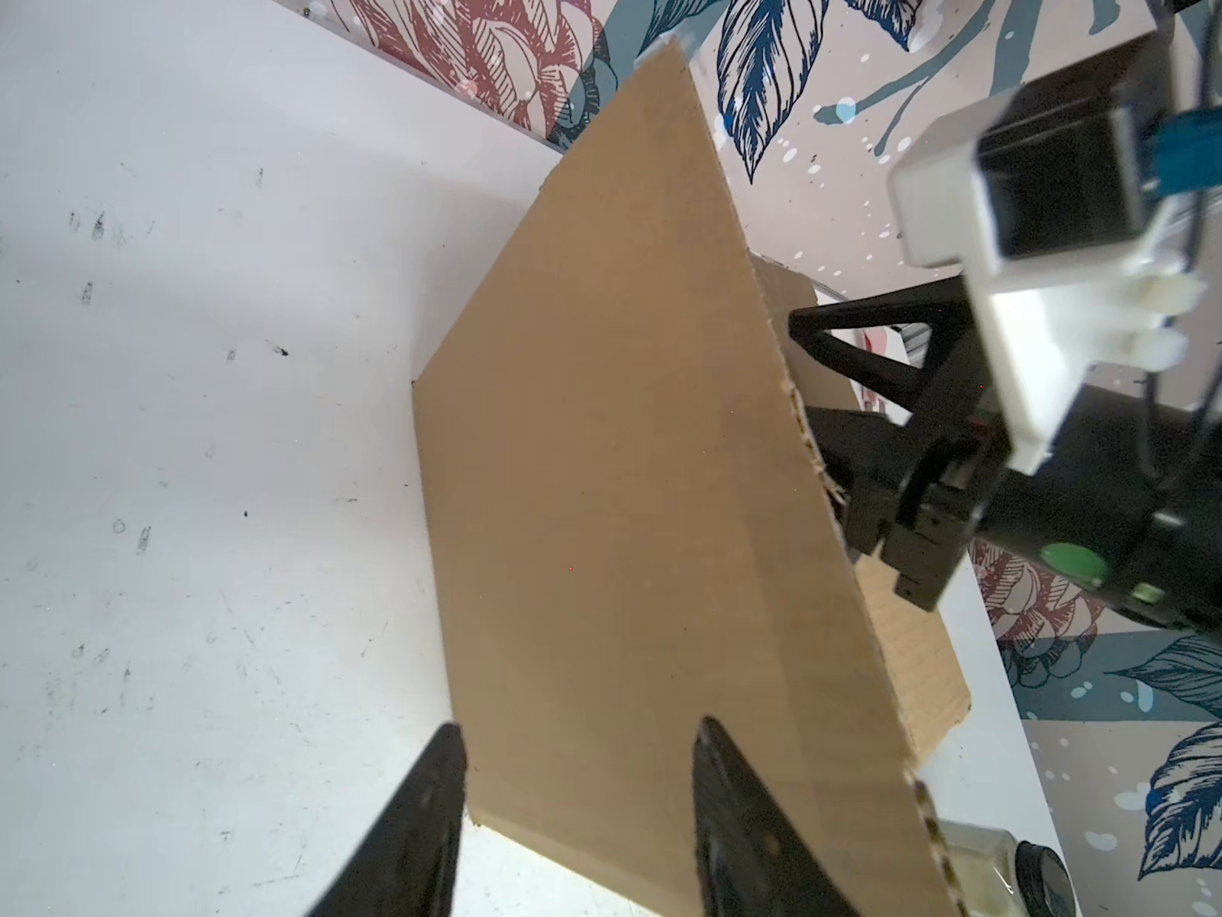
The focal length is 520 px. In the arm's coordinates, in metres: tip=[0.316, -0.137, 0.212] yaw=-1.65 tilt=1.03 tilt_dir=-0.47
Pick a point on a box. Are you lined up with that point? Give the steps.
Box: pixel (653, 594)
Where the gripper would land if lowered vertically: (347, 728)
Error right in the image ≈ 0.046 m
Error up in the image ≈ 0.035 m
Image right, in the arm's axes = (cos(yaw), sin(yaw)) = (cos(-1.65), sin(-1.65)) = (-0.079, -0.997)
Image up, in the arm's axes = (-sin(yaw), cos(yaw)) = (0.997, -0.079)
Move = error right × image right + error up × image up = 0.046 × (-0.079, -0.997) + 0.035 × (0.997, -0.079) = (0.031, -0.049) m
Target = tip + move = (0.316, -0.137) + (0.031, -0.049) = (0.347, -0.186) m
Length of the move = √(0.031² + (-0.049)²) = 0.058 m
Lined up (within 0.02 m)? 0.058 ≥ 0.02, so no
